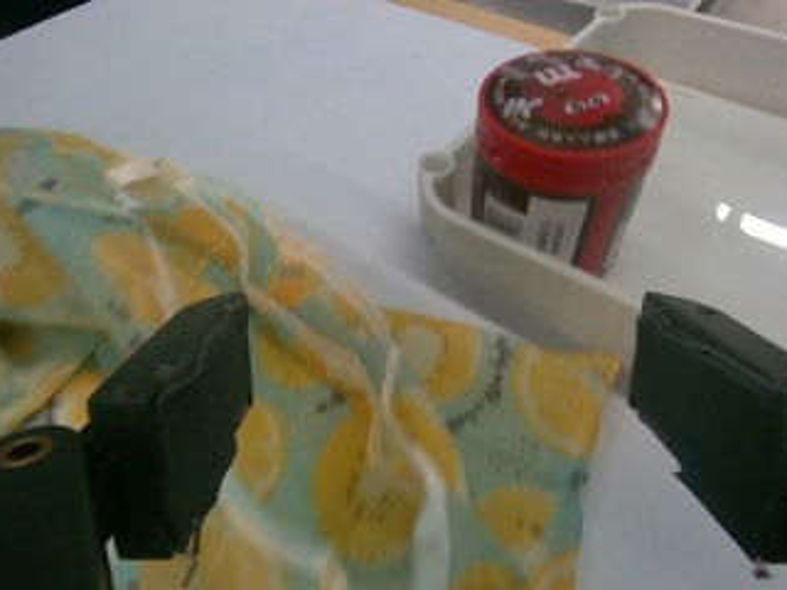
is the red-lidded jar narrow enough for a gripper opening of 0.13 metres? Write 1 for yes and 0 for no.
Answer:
1
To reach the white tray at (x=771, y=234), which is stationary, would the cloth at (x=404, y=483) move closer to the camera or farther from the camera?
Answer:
farther
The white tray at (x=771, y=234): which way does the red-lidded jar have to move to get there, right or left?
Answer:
right
